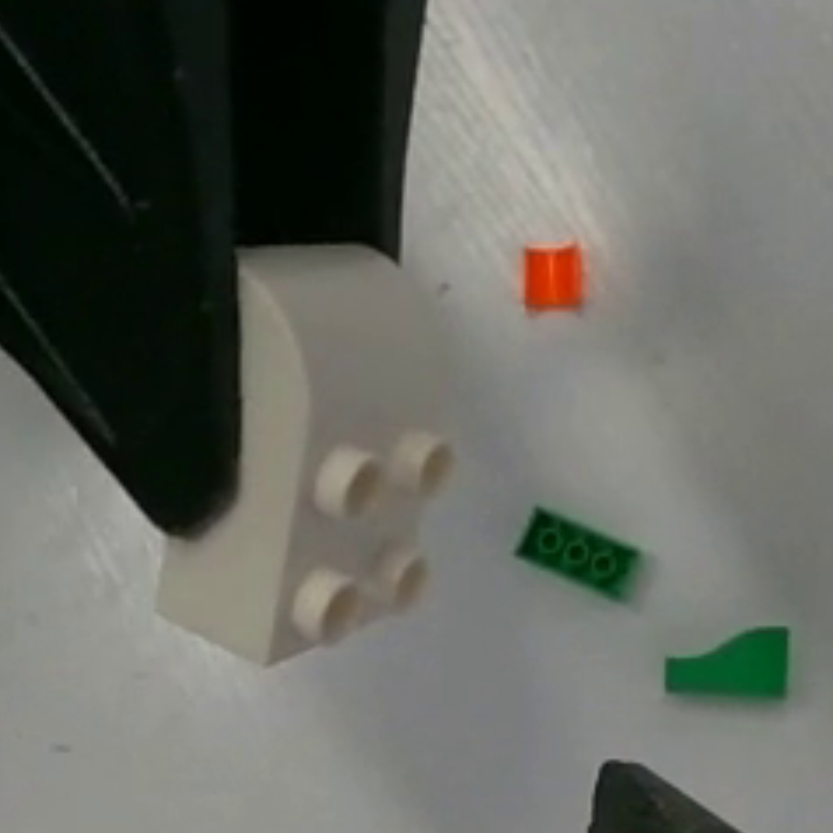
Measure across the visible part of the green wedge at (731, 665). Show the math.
Physical span ≈ 3.2 cm
Opposite edges: (666, 665), (789, 665)
Span in the image = 789 - 666 = 123 px
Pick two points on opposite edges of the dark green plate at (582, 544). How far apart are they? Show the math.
Physical span ≈ 3.3 cm
Opposite edges: (527, 530), (635, 579)
Span in the image = sqrt((635 - 527)^2 + (579 - 530)^2) = 119 px
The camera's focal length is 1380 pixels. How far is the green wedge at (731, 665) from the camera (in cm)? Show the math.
Distance = focal length * physical span / span in the image = 1380 * 3.2 / 123 = 35.9 cm
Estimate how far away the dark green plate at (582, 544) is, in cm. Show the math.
Distance = focal length * physical span / span in the image = 1380 * 3.3 / 119 = 38.3 cm
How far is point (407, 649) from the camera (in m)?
0.398
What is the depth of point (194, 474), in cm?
16.4
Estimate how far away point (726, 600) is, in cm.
37.8
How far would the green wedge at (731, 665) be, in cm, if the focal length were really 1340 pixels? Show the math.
Distance = focal length * physical span / span in the image = 1340 * 3.2 / 123 = 34.9 cm
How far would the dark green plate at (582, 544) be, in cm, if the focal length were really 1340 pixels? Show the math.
Distance = focal length * physical span / span in the image = 1340 * 3.3 / 119 = 37.2 cm
